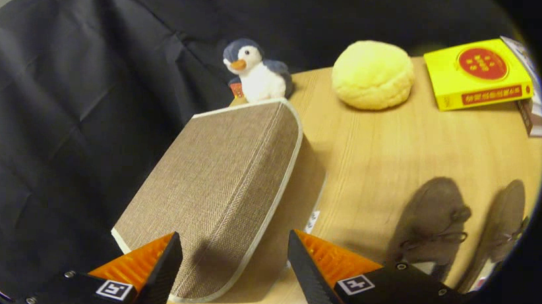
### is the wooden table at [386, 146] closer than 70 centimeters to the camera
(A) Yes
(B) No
(A) Yes

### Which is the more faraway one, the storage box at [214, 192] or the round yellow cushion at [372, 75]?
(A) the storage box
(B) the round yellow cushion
(B) the round yellow cushion

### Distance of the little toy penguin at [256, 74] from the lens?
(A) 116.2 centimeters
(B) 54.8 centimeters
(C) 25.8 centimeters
(B) 54.8 centimeters

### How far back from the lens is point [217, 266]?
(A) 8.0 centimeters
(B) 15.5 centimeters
(B) 15.5 centimeters

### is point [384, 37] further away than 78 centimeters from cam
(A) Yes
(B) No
(B) No

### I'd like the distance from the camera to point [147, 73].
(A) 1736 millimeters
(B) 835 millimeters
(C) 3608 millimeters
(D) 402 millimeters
(B) 835 millimeters

